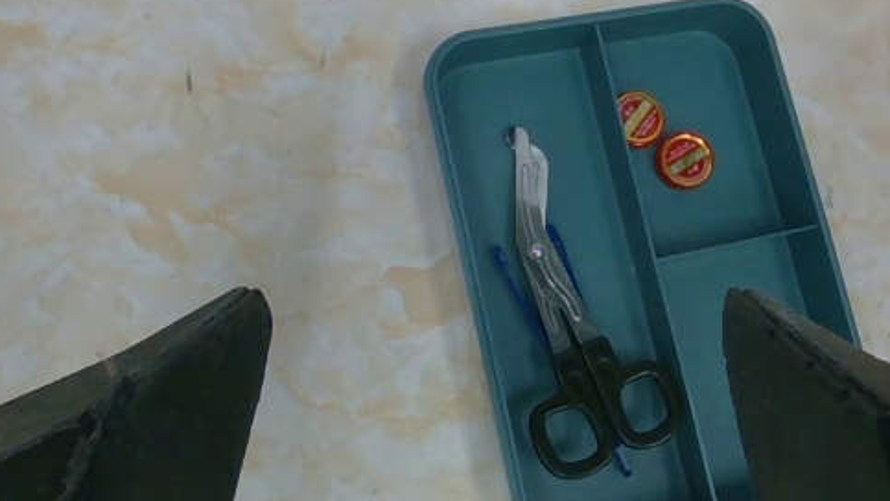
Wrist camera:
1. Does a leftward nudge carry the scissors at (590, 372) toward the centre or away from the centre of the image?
toward the centre
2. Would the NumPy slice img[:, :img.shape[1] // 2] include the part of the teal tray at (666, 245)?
no
